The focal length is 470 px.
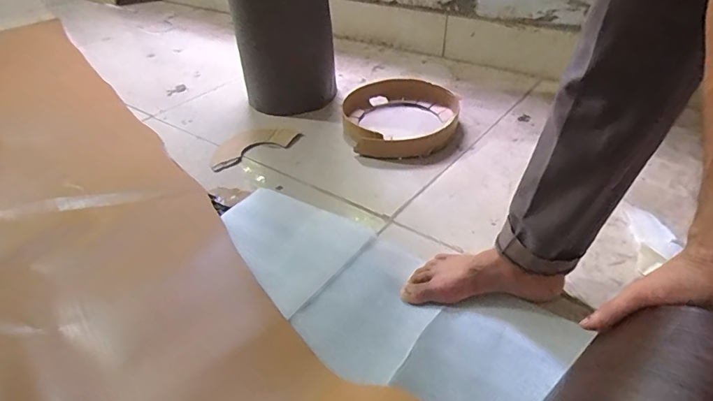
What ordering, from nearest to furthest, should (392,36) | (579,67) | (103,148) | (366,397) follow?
(579,67) → (366,397) → (103,148) → (392,36)

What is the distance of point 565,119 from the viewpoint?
21.59 inches

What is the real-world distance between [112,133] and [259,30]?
22.49 inches

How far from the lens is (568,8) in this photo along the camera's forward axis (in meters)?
1.304

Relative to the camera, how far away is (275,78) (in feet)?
4.431

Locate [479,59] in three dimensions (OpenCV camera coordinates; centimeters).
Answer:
(40.2, -46.4, 152.9)

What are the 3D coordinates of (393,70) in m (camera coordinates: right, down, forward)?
(0.122, -0.434, 1.552)

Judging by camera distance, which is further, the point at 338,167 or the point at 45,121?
the point at 45,121

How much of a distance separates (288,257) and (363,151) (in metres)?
0.362

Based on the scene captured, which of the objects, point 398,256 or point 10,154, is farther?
point 10,154

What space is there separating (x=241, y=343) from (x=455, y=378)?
29.9 centimetres

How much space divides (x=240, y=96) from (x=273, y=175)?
536 mm

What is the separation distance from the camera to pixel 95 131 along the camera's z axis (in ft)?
4.547

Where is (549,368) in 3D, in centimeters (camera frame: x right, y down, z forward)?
(24.9, 21.8, 60.4)

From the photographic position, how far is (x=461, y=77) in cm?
145.0

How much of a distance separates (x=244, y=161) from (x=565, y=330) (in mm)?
762

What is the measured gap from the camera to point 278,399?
58.7cm

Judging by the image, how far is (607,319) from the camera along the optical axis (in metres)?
0.445

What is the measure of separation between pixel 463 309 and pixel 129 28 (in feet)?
6.555

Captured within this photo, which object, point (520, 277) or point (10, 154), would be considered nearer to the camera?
point (520, 277)

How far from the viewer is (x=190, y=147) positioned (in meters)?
1.159

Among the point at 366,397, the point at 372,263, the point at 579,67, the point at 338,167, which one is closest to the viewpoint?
the point at 579,67

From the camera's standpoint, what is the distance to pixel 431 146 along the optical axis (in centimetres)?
108.9
